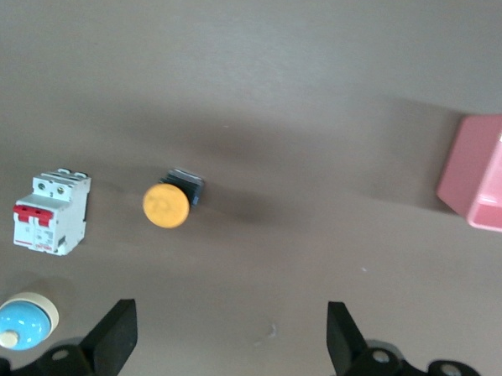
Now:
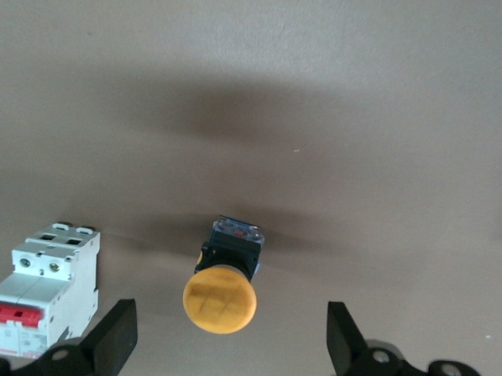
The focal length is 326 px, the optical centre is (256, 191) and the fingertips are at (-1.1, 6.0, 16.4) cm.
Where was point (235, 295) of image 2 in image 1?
[175, 200]
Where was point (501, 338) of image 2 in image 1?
[374, 271]
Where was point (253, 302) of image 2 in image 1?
[186, 206]
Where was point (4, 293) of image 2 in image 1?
[28, 201]
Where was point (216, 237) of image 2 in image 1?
[169, 177]
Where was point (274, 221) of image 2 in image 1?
[212, 175]
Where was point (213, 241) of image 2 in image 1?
[167, 178]
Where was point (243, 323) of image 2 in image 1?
[180, 220]
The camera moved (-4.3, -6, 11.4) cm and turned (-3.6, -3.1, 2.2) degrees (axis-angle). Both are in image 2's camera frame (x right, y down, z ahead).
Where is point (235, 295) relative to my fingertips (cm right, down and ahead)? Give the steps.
In image 1: (175, 200)
Lens distortion: small
Corrected for the turn = (175, 200) rotated by (3.6, 3.1, -2.2) degrees = (194, 182)
Parallax in y = 182 - 295 = -113 px
Pixels from centre = 182 - 191 = -9 px
Depth = (focal length × move down - pixels from centre × move ahead) / parallax = (326 × (-6) - (-9) × 11.4) / (-113) = (-1956 - (-102.6)) / (-113) = -1853.4 / (-113) = 16.4 cm
Right of the camera = (x - centre x) × depth / focal length = (235 - 256) × 16.4 / 326 = -1.1 cm
Down from the camera = (y - centre y) × depth / focal length = (295 - 191) × 16.4 / 326 = 5.2 cm
Offset = (right, down, depth) - fingertips = (-1.1, 5.2, 16.4) - (-1.1, 6.0, 16.4) = (0.0, -0.8, 0.0) cm
If I closed now, would that point be between the fingertips? yes
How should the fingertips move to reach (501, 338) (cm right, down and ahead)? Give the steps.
In image 1: (374, 271)
Lens distortion: small
Corrected for the turn = (374, 271) rotated by (3.6, 3.1, -2.2) degrees = (395, 246)
Parallax in x = 395 - 501 = -106 px
Pixels from centre = 395 - 256 = 139 px
Depth = (focal length × move right - pixels from centre × move ahead) / parallax = (326 × (-4.3) - 139 × 11.4) / (-106) = (-1401.8 - 1584.6) / (-106) = -2986.4 / (-106) = 28.2 cm
Right of the camera ≈ 21.5 cm
Down from the camera ≈ 12.8 cm
Offset = (right, down, depth) - fingertips = (21.5, 12.8, 28.2) - (-1.1, 6.0, 16.4) = (22.6, 6.8, 11.8) cm
If I closed now, would that point be between the fingertips? no
